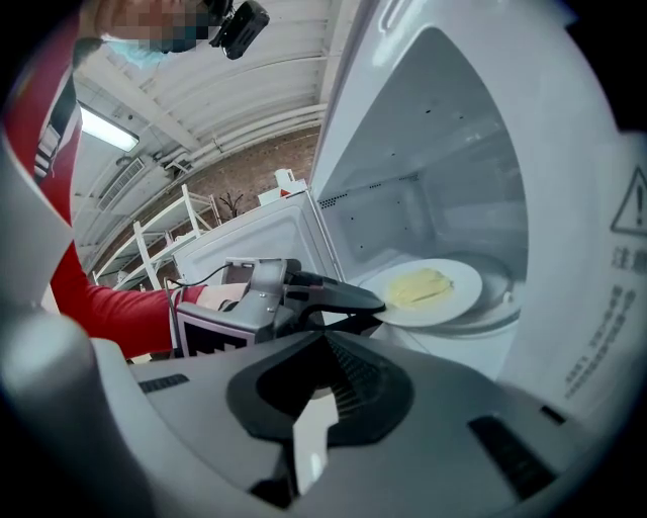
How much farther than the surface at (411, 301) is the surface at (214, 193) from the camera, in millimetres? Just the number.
1614
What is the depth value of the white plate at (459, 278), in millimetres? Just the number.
144
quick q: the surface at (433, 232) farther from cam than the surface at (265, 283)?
Yes
